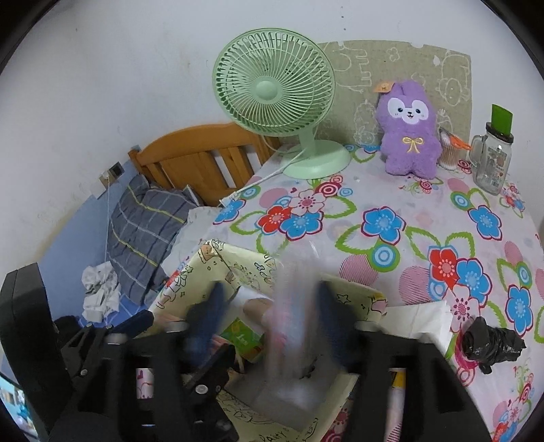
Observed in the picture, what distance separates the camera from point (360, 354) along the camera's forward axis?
0.211 ft

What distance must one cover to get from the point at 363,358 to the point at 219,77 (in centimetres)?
41.1

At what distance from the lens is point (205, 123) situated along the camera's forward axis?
2.167ft

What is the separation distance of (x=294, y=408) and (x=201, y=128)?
79.1cm

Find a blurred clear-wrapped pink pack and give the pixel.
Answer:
[292,326]

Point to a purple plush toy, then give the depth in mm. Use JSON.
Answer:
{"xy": [408, 136], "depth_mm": 310}

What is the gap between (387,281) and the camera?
0.775 feet

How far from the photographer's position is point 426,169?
1.049 ft

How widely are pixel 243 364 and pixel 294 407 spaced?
75mm

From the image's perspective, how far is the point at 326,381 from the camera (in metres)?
0.173

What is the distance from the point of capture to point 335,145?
0.475m

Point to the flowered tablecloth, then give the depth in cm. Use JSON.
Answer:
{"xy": [391, 218], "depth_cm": 30.2}

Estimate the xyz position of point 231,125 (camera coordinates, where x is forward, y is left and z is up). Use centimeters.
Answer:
(59.7, 12.3, 33.9)

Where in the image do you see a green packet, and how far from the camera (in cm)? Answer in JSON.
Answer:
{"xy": [241, 337], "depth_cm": 21.0}

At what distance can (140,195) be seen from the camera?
0.968 metres

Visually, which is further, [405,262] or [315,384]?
[405,262]

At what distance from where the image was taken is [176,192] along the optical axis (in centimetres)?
92.7

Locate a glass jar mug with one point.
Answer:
(491, 160)

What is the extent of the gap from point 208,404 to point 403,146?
1.521 feet

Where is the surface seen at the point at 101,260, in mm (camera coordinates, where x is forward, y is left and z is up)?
(929, 992, -163)

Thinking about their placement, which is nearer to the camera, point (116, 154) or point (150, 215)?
point (150, 215)
